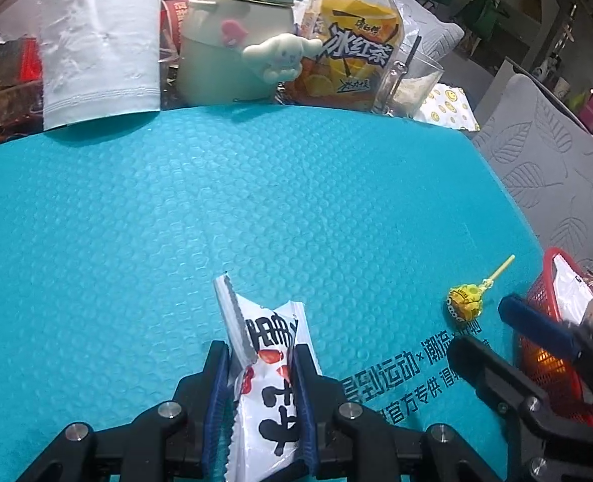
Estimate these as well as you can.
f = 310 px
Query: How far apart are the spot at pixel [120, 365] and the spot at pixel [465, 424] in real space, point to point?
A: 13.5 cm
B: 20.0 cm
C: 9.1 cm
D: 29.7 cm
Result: B: 20.0 cm
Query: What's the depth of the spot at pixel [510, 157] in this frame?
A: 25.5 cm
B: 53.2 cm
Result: B: 53.2 cm
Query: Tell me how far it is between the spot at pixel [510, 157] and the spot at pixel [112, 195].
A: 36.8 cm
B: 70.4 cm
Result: B: 70.4 cm
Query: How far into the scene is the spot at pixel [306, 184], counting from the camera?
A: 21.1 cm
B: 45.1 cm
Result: A: 21.1 cm
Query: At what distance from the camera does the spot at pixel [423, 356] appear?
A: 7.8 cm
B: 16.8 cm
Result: B: 16.8 cm
